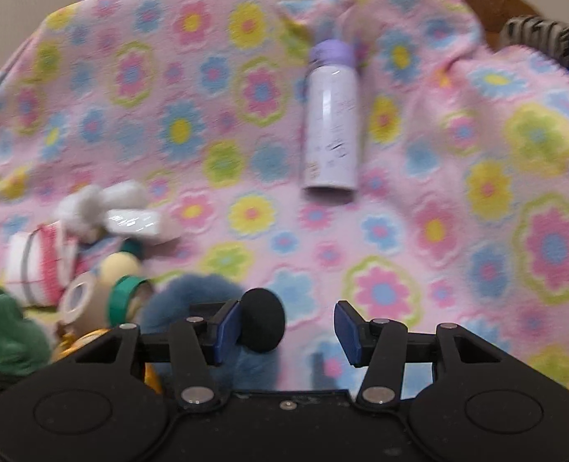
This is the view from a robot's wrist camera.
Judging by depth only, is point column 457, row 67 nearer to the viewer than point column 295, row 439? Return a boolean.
false
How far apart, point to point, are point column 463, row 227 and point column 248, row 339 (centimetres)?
21.2 cm
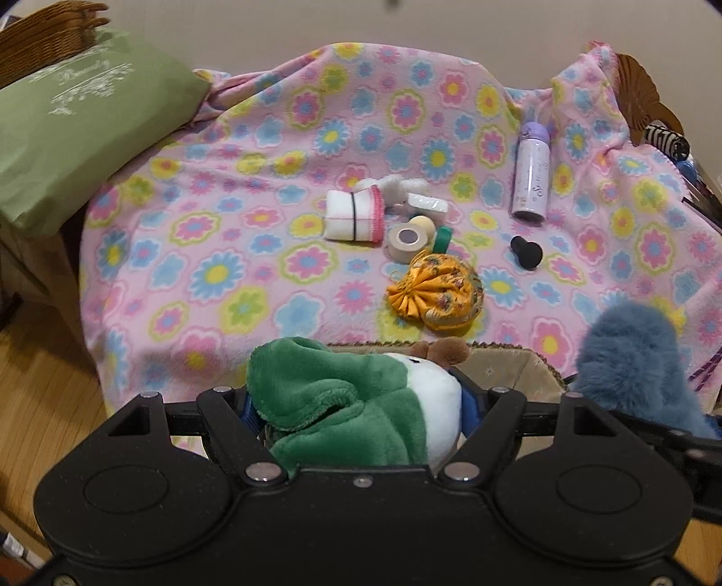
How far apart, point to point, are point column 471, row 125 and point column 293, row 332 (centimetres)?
47.6 cm
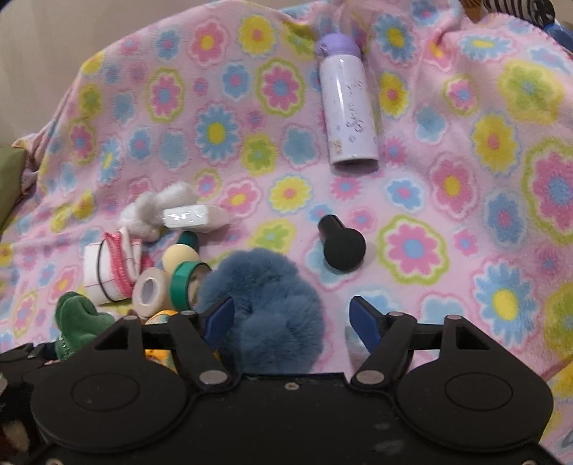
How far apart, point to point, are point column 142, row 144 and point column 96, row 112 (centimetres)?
11.4 cm
